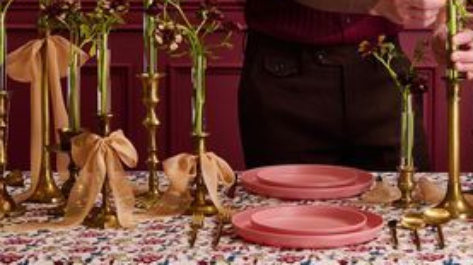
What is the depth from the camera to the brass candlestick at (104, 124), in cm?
213.1
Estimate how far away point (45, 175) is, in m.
2.32
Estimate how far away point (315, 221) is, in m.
2.09
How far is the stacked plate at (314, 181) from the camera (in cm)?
237.5
